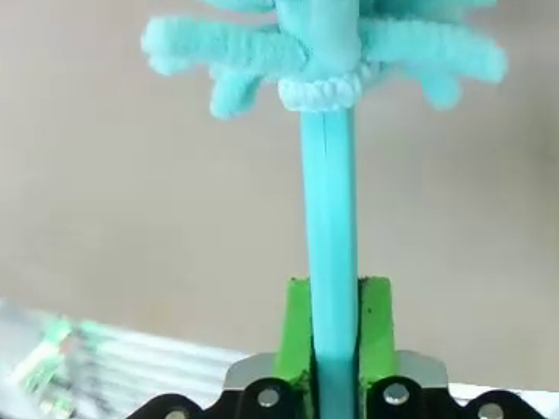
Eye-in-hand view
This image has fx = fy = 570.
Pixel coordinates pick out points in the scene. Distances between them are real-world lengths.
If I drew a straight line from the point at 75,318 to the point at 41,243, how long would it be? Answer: approx. 8.4 cm
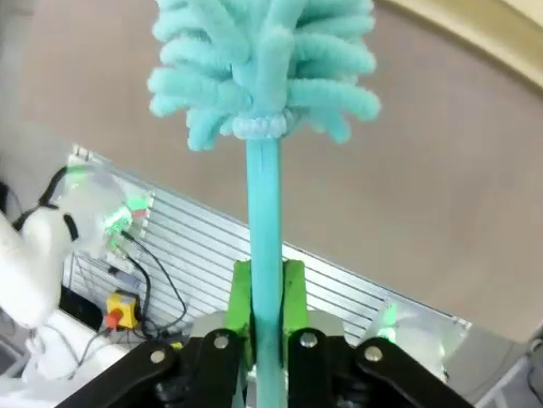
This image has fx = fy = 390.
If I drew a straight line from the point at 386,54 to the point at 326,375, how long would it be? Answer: approx. 54.3 cm
